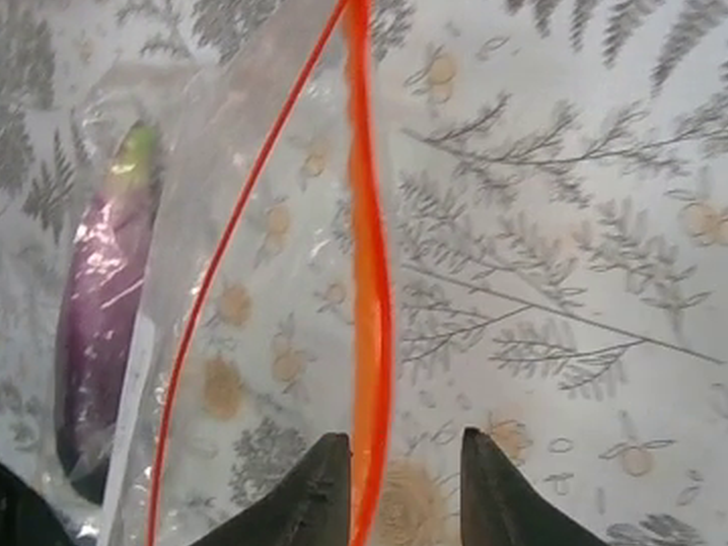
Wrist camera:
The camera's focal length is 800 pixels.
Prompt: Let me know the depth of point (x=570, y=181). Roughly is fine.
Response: 26 cm

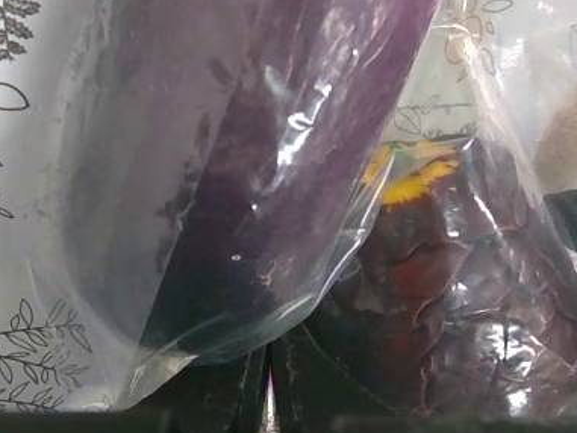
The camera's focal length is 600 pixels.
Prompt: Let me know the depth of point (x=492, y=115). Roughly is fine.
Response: 17 cm

